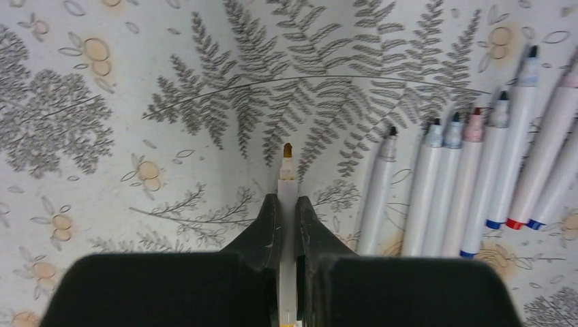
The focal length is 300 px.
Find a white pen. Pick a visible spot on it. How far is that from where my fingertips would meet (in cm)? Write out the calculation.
Where the fingertips would meet: pixel (290, 203), depth ≈ 14.9 cm
White pen: pixel (430, 150), depth ≈ 14.2 cm
Forward = object depth - fingertip depth = 14.2 - 14.9 = -0.7 cm
Right of the fingertips ≈ 6.8 cm
Down from the fingertips ≈ -2.6 cm
Distance = sqrt(forward^2 + right^2 + down^2) = sqrt((-0.7)^2 + 6.8^2 + (-2.6)^2) = 7.3 cm
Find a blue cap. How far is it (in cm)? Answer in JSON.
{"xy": [534, 225], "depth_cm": 15.0}
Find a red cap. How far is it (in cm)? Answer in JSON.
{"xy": [512, 224], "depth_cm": 15.1}
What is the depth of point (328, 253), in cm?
8.2
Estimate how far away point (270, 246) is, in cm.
8.5
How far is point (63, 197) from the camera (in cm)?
15.7
